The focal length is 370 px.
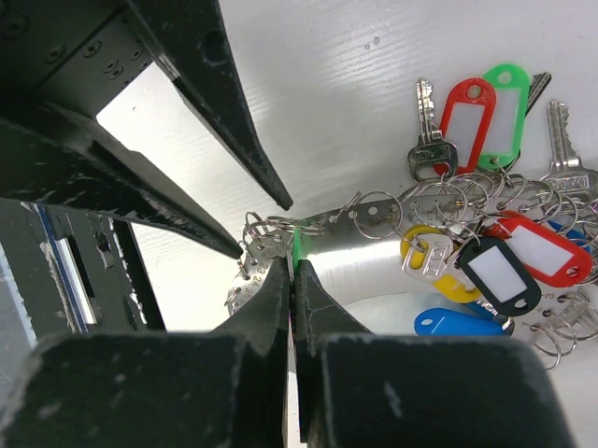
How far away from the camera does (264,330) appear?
0.078m

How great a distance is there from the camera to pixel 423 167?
0.188 meters

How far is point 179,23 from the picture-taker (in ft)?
0.263

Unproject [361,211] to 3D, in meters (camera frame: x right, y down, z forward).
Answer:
(0.029, -0.006, 0.171)

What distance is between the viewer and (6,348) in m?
0.315

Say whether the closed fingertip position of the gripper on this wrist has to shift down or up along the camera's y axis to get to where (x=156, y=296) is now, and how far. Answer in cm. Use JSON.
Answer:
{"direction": "down", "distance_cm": 3.4}

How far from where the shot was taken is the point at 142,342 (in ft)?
0.112

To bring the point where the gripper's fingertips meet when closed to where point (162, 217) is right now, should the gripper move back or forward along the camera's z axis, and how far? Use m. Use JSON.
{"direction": "back", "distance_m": 0.033}

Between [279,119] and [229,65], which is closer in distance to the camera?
[229,65]

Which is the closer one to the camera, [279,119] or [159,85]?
[279,119]

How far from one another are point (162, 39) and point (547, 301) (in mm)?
200

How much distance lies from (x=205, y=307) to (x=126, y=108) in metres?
0.142

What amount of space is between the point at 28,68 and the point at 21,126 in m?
0.024

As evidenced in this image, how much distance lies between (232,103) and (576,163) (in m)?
0.159

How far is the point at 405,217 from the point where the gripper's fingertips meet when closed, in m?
0.059

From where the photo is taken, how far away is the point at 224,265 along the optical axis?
236 millimetres

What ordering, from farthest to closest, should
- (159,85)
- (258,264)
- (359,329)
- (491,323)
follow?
(159,85)
(491,323)
(258,264)
(359,329)

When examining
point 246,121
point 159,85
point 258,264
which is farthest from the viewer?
point 159,85

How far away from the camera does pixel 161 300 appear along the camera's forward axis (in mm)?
258

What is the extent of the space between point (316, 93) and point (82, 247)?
20.6 cm

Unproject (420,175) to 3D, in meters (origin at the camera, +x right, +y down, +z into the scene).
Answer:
(0.063, -0.026, 0.189)

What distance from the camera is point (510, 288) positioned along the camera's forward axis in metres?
0.166

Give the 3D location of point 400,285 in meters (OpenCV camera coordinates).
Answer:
(0.054, 0.032, 0.194)

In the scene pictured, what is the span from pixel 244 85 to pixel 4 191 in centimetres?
15.5

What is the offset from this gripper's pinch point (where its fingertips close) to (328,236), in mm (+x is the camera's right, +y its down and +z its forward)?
(16, -11, 27)

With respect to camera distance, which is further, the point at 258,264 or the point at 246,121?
the point at 258,264

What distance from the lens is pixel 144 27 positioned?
0.077 meters
